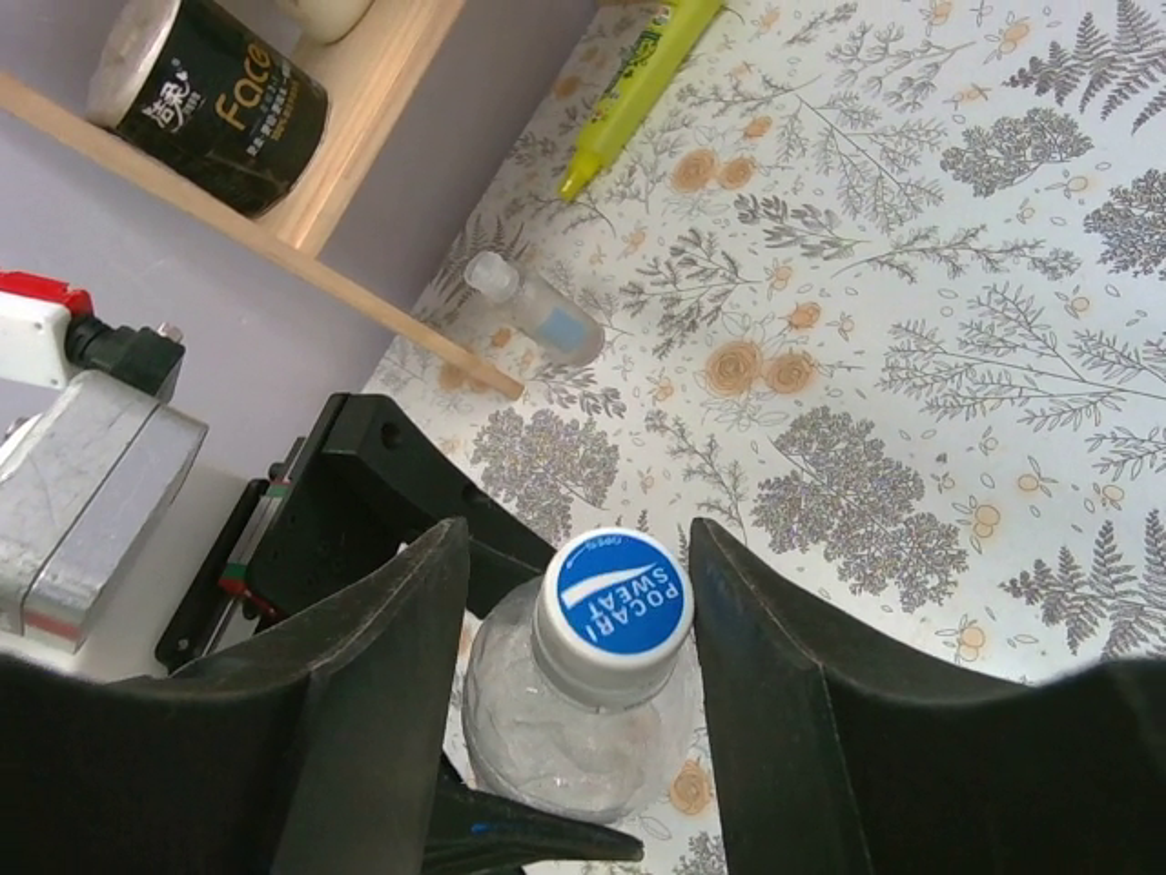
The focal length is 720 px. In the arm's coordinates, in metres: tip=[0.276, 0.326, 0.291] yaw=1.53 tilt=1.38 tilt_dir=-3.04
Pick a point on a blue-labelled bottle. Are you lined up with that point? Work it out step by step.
Blue-labelled bottle: at (580, 697)
Where the gripper would land, going straight down: (919, 687)
Gap right in the image ≈ -0.005 m
Gap up in the image ≈ -0.030 m
Image right, in the arm's axes = (cos(yaw), sin(yaw)) = (cos(1.53), sin(1.53)) = (0.041, 0.999)
Image up, in the arm's axes = (-sin(yaw), cos(yaw)) = (-0.999, 0.041)
Move = gap right * image right + gap up * image up = -0.005 * (0.041, 0.999) + (-0.030) * (-0.999, 0.041) = (0.030, -0.006) m
Target = tip + move = (0.276, 0.326) + (0.030, -0.006) = (0.306, 0.320) m
Length of the move = sqrt(0.030^2 + (-0.006)^2) = 0.031 m
Lined up (within 0.02 m)? 0.031 >= 0.02, so no
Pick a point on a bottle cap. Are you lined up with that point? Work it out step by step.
Bottle cap: at (613, 615)
Where the gripper would land, going straight down: (919, 687)
Gap right in the image ≈ 0.011 m (measured in the arm's xy plane; from this camera angle, the point appears left of the landing spot)
Gap up in the image ≈ -0.018 m (measured in the arm's xy plane; from this camera angle, the point appears above the landing spot)
Image right, in the arm's axes = (cos(yaw), sin(yaw)) = (cos(1.53), sin(1.53)) = (0.041, 0.999)
Image up, in the arm's axes = (-sin(yaw), cos(yaw)) = (-0.999, 0.041)
Move = gap right * image right + gap up * image up = 0.011 * (0.041, 0.999) + (-0.018) * (-0.999, 0.041) = (0.018, 0.010) m
Target = tip + move = (0.276, 0.326) + (0.018, 0.010) = (0.294, 0.336) m
Length of the move = sqrt(0.018^2 + 0.010^2) = 0.021 m
Lined up (within 0.02 m)? 0.021 >= 0.02, so no
